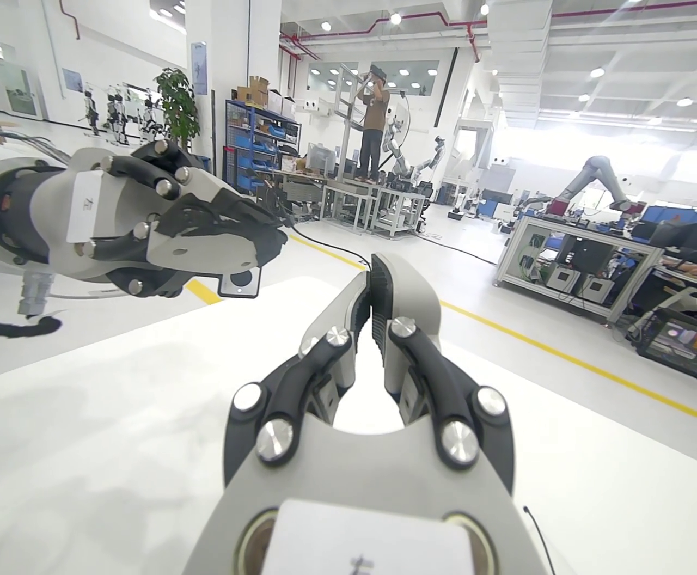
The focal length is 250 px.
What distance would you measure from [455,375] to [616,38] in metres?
7.257

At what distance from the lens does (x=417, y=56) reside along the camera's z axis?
5.616 metres

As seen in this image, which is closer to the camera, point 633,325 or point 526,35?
point 633,325

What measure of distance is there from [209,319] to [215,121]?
18.358ft

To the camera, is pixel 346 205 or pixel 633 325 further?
pixel 346 205

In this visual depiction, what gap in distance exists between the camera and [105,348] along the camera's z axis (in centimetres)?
38.4

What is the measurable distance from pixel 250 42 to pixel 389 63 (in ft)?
10.139

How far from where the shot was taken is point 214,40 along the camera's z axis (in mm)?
4121

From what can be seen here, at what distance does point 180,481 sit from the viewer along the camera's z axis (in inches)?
10.11

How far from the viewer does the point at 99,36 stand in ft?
14.204

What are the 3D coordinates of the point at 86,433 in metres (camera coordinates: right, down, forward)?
(-0.322, 0.187, 0.275)

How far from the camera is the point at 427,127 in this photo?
578.8 cm

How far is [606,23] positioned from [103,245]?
23.611 ft

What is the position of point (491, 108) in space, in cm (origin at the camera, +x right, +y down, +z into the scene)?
(297.6, -390.8, 592.3)

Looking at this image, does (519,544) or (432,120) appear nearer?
(519,544)

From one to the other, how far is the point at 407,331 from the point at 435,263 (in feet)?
11.296

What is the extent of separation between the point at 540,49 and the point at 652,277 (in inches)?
174.75

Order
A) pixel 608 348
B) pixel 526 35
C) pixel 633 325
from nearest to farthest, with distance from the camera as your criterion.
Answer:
pixel 608 348, pixel 633 325, pixel 526 35

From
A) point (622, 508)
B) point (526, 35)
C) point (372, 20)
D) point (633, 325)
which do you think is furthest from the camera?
point (372, 20)

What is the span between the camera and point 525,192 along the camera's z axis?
5858mm

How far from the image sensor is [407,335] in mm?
84

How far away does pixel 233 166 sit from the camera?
488.7 centimetres

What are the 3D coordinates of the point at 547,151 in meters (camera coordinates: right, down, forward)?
(4.225, -2.793, 5.765)
